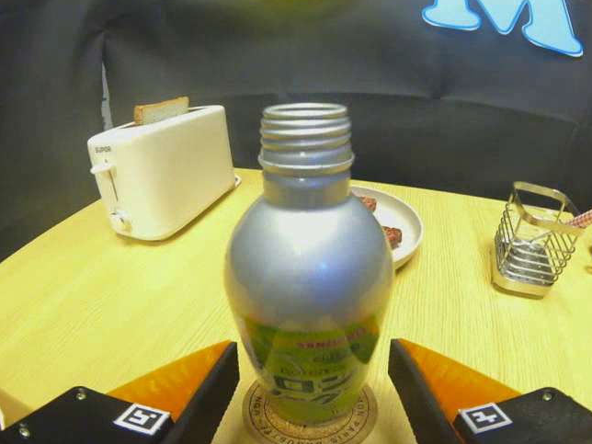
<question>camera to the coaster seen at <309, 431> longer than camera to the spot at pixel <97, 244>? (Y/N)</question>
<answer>N.</answer>
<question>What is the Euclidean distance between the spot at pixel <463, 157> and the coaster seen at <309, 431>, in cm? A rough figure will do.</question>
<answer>~55 centimetres.</answer>
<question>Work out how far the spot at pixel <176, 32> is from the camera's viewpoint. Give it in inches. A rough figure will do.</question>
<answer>~23 inches.</answer>
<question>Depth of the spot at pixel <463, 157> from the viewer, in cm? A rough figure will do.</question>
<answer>~49 centimetres.</answer>
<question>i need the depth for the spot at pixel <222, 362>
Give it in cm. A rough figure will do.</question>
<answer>~12 centimetres.</answer>
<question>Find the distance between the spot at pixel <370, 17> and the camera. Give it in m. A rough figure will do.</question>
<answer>~0.42 metres.</answer>
